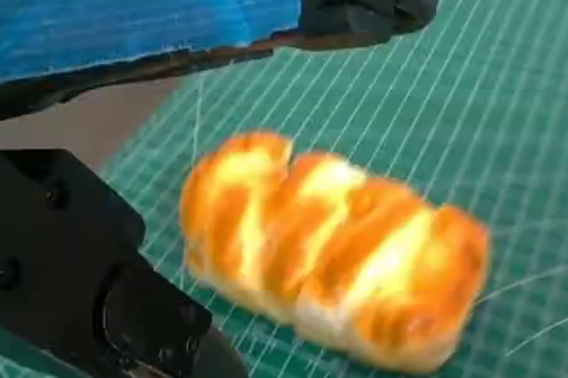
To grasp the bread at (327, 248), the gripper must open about 5.9 centimetres.
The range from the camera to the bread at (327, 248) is 20.0 centimetres.
